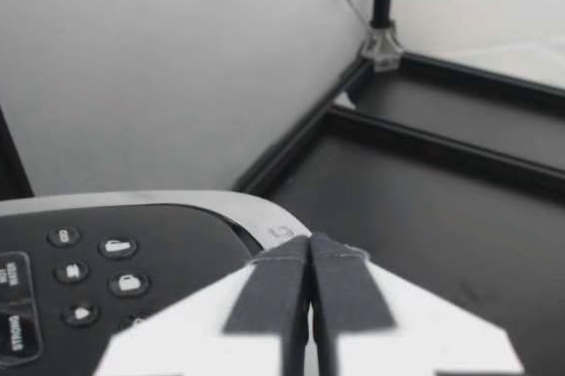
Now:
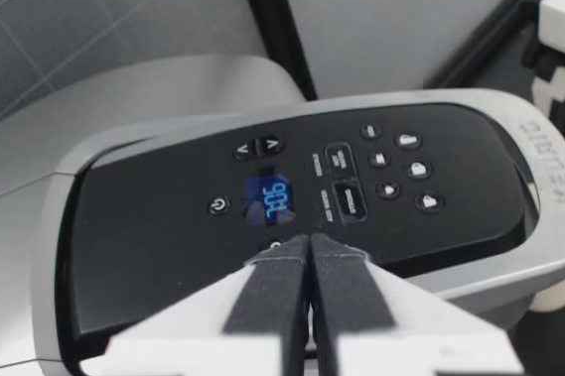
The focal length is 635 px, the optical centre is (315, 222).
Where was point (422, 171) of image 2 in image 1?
[135, 285]
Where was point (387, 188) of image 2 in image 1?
[79, 312]
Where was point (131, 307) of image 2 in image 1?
out of view
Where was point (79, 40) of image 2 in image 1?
out of view
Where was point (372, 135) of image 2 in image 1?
[66, 241]
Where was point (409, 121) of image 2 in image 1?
[121, 224]
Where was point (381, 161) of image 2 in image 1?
[74, 274]
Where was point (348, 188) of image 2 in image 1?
[14, 315]
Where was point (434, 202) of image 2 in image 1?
hidden
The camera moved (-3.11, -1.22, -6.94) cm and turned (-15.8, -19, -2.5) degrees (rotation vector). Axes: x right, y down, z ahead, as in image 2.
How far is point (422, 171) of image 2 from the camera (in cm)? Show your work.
In image 1: (135, 285)
Lens distortion: small
Corrected for the turn = (135, 285) rotated by (15.8, 19, 2.5) degrees = (352, 105)
Shift in x = 352 − 422 = -70 px
Pixels from centre = 352 − 315 = 37 px
Depth = (focal length × move right − pixels from centre × move ahead) ÷ shift = (635 × (-3.11) − 37 × (-6.94)) ÷ (-70) = (-1974.85 − (-256.78)) ÷ (-70) = -1718.07 ÷ (-70) = 24.5 cm
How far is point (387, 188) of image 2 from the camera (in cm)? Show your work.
In image 1: (79, 312)
Lens distortion: small
Corrected for the turn = (79, 312) rotated by (15.8, 19, 2.5) degrees = (301, 129)
Shift in x = 301 − 387 = -86 px
Pixels from centre = 301 − 315 = -14 px
Depth = (focal length × move right − pixels from centre × move ahead) ÷ shift = (635 × (-3.11) − (-14) × (-6.94)) ÷ (-86) = (-1974.85 − 97.16) ÷ (-86) = -2072.01 ÷ (-86) = 24.1 cm
